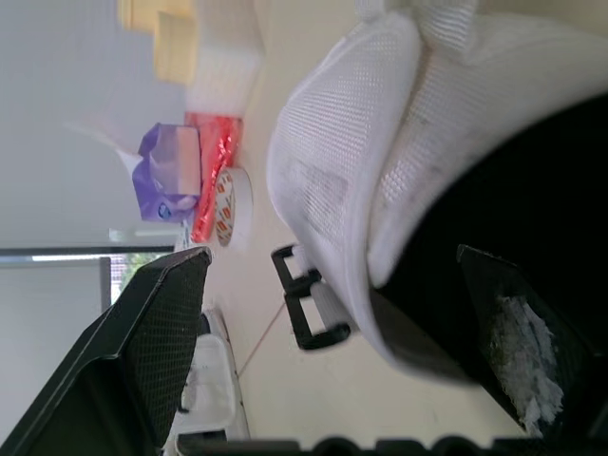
Depth estimate for the spot at [565, 387], please. Use centimetres. Roughly is fine. Answer in a sentence.
In this image, the depth of the spot at [565, 387] is roughly 6 centimeters.
Depth estimate for the spot at [506, 367], please. Use centimetres. Roughly is fine. Answer in a sentence.
In this image, the depth of the spot at [506, 367] is roughly 8 centimeters.
Depth estimate for the spot at [222, 433], please. Use centimetres. Roughly is fine. Answer in a sentence.
In this image, the depth of the spot at [222, 433] is roughly 37 centimeters.
Depth estimate for the spot at [226, 351], please. Use centimetres. Roughly is fine. Answer in a sentence.
In this image, the depth of the spot at [226, 351] is roughly 42 centimeters.
Depth estimate for the spot at [261, 220], please. Use centimetres. Roughly is fine. Answer in a sentence.
In this image, the depth of the spot at [261, 220] is roughly 34 centimeters.
Depth estimate for the spot at [105, 356], please. Use centimetres. Roughly is fine. Answer in a sentence.
In this image, the depth of the spot at [105, 356] is roughly 6 centimeters.
how far between the spot at [506, 367] and the spot at [222, 433]
Use centimetres. Roughly is fine. Answer in a sentence.
Going straight from the spot at [506, 367] to the spot at [222, 433] covers 37 centimeters.
